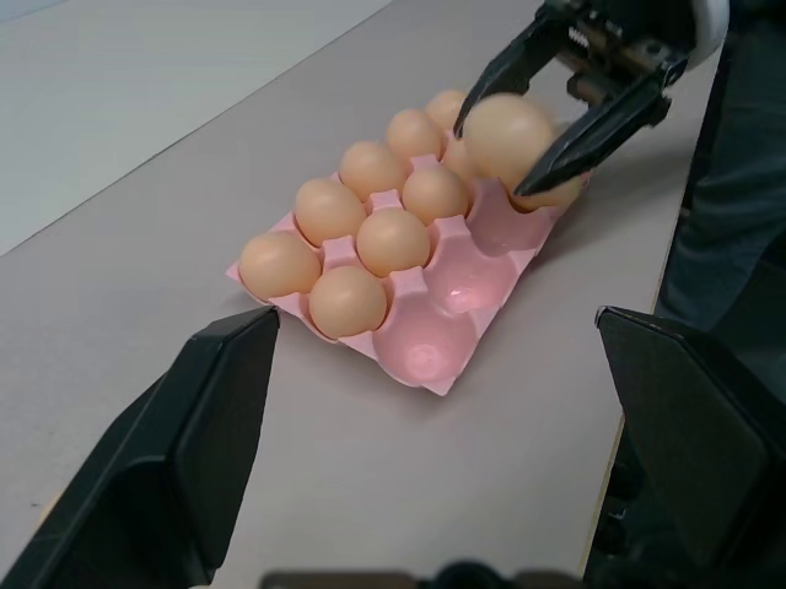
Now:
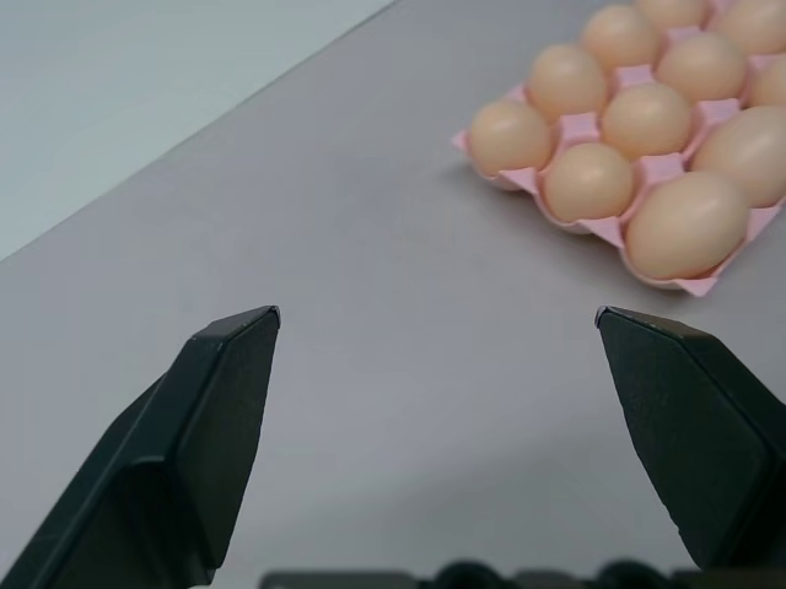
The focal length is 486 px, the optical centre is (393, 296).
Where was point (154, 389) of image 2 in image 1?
on the gripper
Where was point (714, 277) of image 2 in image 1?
[453, 376]
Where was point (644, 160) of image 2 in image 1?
[392, 275]
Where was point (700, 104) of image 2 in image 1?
[435, 222]
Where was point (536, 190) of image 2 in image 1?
[301, 314]
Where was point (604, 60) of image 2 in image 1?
[358, 188]
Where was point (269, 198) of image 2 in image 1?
[42, 347]
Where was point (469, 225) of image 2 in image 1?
hidden
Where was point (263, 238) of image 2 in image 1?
[32, 394]
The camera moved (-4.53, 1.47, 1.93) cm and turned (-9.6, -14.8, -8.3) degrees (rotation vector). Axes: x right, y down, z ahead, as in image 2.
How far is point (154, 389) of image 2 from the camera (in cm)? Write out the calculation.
In image 1: it moves with the camera, so can't triangulate
Depth ≈ 6.8 cm
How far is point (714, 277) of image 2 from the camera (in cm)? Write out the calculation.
In image 1: (453, 376)
Lens distortion: small
Corrected for the turn = (453, 376) rotated by (9.6, 14.8, 8.3) degrees = (578, 314)
Parallax in x = 578 - 714 = -136 px
Pixels from centre = 578 - 393 = 185 px
Depth = (focal length × move right - pixels from centre × move ahead) / parallax = (486 × (-4.53) - 185 × 1.93) / (-136) = (-2201.58 - 357.05) / (-136) = -2558.63 / (-136) = 18.8 cm
